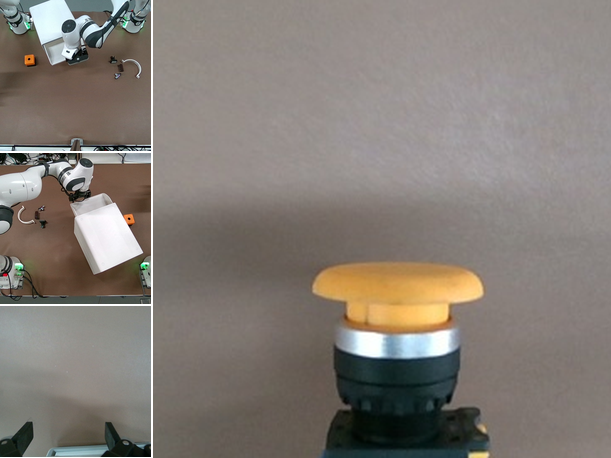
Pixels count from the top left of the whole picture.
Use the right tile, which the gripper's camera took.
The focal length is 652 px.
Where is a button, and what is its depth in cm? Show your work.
Location: (399, 287)
Opposite edges: (320, 296), (481, 296)
Size in pixels = 481 − 320 = 161 px
True size ≈ 3.9 cm
Distance from the camera = focal length × true size / size in pixels = 652 × 3.9 / 161 = 15.8 cm
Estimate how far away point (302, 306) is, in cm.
23.6
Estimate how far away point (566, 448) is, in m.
0.25
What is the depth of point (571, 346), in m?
0.25
